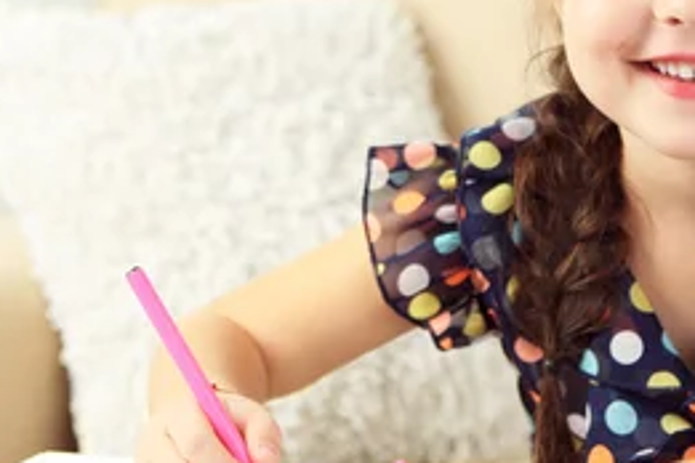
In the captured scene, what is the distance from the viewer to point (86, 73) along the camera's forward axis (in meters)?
1.63

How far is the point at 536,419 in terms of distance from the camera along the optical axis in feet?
3.77

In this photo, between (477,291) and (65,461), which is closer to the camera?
(65,461)

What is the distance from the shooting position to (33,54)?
1.65 meters

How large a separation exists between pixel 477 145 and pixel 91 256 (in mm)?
526

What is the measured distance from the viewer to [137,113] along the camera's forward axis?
162cm

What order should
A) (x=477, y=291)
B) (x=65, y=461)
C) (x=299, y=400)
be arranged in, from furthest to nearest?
1. (x=299, y=400)
2. (x=477, y=291)
3. (x=65, y=461)

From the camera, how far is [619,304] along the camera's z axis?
109 cm

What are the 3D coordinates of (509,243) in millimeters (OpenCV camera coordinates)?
(93, 7, 1135)

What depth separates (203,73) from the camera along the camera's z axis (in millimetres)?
1624

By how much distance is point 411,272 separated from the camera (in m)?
1.13

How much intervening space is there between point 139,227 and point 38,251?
91 millimetres

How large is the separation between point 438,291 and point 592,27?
227mm

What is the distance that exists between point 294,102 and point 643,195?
578mm

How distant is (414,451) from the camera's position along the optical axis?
5.11 feet

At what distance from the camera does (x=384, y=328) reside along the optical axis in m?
1.16

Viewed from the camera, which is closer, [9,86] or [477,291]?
[477,291]

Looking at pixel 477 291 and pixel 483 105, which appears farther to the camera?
pixel 483 105

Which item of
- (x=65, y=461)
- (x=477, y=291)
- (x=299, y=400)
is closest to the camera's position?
(x=65, y=461)

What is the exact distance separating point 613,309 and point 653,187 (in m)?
0.07

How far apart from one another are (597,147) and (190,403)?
1.07 ft

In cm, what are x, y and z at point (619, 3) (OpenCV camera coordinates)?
(13, -11, 96)

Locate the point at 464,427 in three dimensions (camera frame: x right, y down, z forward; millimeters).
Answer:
(92, 153, 1552)
